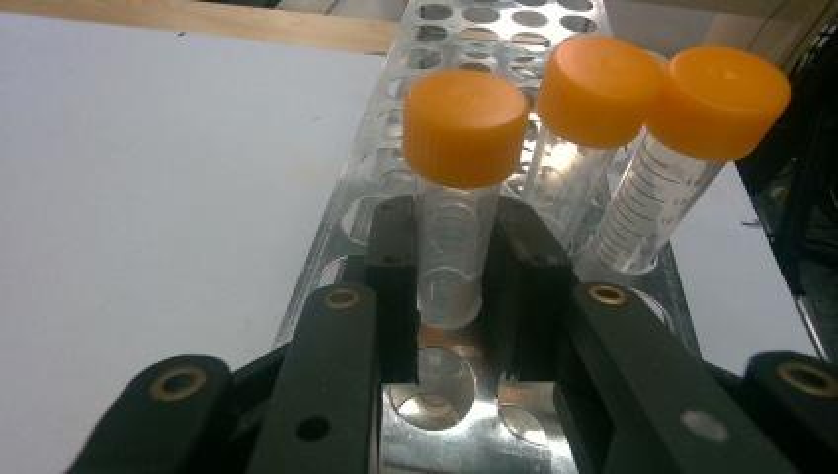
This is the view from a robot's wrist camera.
### I'm about to grab the matt orange cap seen at (603,76). How wide is it in centimetres? Number only.
1.9

### Please estimate how far the matt orange cap seen at (603,76) lies from the orange-capped tube seen at (467,109). Give it in centimetres. Number only.
3.0

